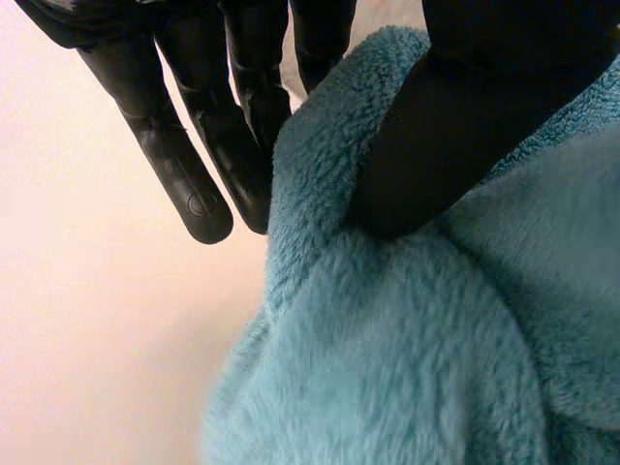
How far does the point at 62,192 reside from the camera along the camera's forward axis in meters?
0.514

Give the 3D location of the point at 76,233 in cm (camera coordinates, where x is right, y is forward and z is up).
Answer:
(-31.5, 50.6, 0.2)

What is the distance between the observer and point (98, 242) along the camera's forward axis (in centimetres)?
50.8

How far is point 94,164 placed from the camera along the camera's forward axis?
1.751ft

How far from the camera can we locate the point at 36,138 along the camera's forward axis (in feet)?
1.718

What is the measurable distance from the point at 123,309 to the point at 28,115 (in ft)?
1.007

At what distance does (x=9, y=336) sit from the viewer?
46.0 centimetres

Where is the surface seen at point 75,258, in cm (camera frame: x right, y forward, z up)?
(-31.1, 49.8, -3.0)

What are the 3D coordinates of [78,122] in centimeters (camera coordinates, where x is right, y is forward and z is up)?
(-33.3, 54.1, 16.3)

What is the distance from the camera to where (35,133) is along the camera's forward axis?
52.5 centimetres

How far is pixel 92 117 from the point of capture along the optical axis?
1.801ft

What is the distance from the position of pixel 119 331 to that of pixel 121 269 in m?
0.081

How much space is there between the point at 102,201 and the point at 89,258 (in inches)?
3.19

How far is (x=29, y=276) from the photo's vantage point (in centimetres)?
48.1

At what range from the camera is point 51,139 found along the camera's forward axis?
0.528 metres

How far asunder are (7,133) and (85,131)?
97mm

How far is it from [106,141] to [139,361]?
31.2cm
